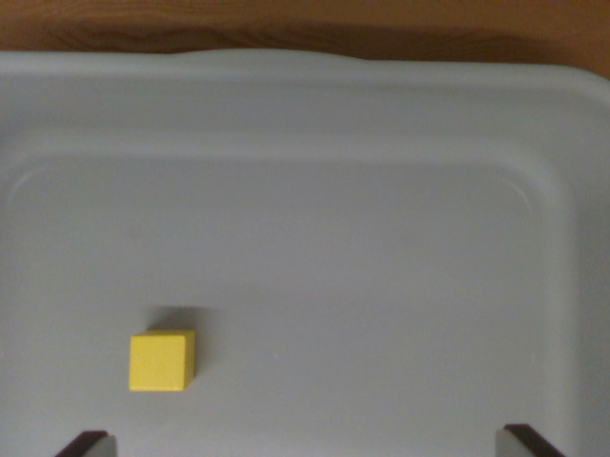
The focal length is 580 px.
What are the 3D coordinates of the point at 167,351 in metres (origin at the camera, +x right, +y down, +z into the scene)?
(-0.112, 0.093, 0.462)

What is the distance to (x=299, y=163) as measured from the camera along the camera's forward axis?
522 mm

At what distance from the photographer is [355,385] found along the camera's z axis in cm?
51.2

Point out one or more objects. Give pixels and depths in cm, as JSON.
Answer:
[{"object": "small yellow cube", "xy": [162, 362], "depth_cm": 46.1}, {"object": "pale grey tray", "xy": [315, 105], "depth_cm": 51.4}]

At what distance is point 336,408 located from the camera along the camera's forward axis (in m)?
0.510

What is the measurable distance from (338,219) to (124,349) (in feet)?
0.720

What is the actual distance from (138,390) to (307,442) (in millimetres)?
153

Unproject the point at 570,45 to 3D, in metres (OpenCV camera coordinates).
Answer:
(0.238, -0.173, 0.535)

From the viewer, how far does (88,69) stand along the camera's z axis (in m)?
0.458

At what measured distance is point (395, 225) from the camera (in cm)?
52.1

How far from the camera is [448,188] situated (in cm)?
52.4

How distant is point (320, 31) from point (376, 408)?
34.0 cm

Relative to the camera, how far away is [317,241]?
0.519 metres

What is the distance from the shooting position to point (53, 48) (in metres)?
0.523

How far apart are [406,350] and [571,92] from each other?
250mm
